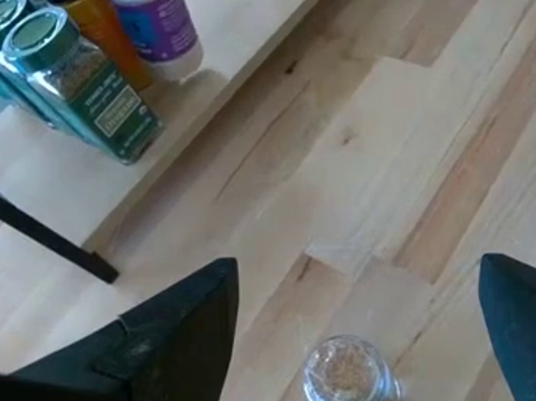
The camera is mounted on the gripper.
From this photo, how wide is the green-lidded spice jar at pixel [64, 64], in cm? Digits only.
4.2

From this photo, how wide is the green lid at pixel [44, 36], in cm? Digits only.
4.0

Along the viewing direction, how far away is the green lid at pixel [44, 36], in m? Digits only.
0.289

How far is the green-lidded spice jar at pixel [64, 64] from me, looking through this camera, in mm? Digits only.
299

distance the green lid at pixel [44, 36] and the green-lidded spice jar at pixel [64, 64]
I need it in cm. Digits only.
1.8

